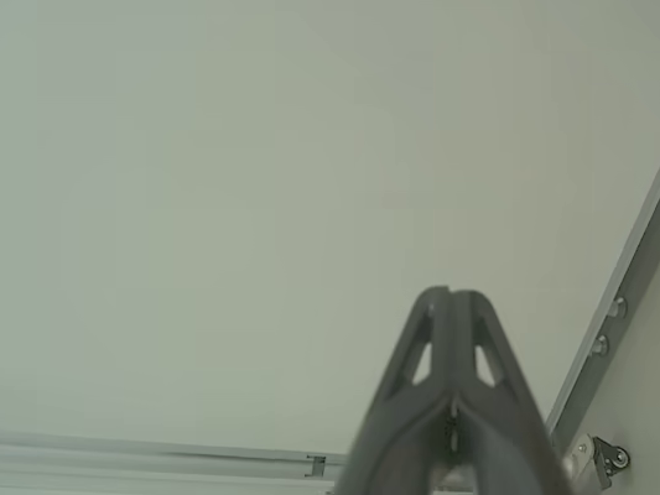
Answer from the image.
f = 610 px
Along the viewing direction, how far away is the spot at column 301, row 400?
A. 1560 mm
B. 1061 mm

B

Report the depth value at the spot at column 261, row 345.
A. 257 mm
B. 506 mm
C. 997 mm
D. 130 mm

C

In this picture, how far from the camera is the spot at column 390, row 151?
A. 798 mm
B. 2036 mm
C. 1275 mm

A

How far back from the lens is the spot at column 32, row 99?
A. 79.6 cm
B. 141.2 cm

A

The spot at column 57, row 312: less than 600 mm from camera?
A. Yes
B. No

B

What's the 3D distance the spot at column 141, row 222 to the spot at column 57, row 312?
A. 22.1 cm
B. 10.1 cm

A

